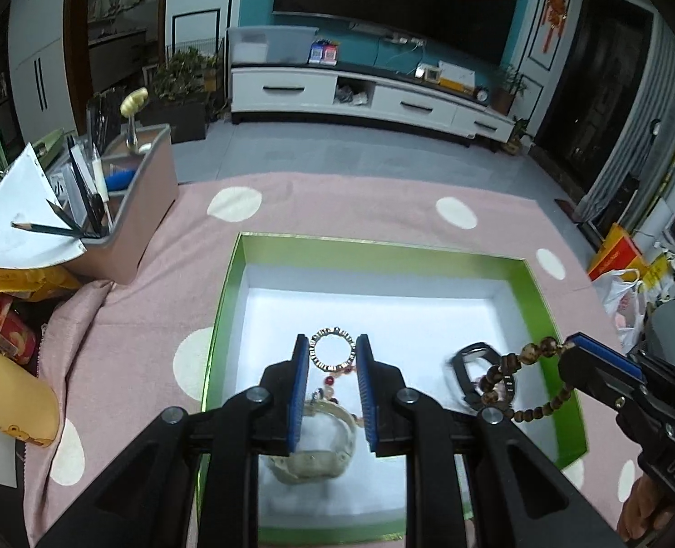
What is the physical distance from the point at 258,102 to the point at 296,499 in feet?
5.641

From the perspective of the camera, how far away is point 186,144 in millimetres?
1258

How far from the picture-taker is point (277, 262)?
22.8cm

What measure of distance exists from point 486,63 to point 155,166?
238.0cm

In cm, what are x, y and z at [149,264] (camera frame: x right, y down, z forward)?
(-20.5, -1.0, 25.4)

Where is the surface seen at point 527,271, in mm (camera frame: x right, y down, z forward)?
(194, -3, 236)

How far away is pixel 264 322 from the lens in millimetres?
238

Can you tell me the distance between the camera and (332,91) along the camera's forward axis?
54.35 inches

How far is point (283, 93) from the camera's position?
4.371 ft

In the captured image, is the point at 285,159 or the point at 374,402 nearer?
the point at 374,402

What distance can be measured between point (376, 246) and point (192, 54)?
5.756 feet

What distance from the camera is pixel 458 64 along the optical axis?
1.497m

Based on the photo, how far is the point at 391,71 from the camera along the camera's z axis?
59.28 inches

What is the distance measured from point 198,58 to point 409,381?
185.2cm

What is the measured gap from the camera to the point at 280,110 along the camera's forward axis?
1.414 meters

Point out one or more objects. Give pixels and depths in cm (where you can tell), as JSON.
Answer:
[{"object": "silver link bracelet", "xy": [333, 354]}, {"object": "pink organiser", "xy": [145, 197], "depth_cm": 24.3}, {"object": "TV cabinet", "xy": [367, 97], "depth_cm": 149.3}, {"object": "yellow pouch", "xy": [9, 392]}, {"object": "brown bead bracelet", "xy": [508, 383]}, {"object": "black watch", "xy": [472, 374]}]

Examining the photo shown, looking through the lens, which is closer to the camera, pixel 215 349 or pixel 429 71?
pixel 215 349

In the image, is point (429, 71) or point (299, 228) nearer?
point (299, 228)
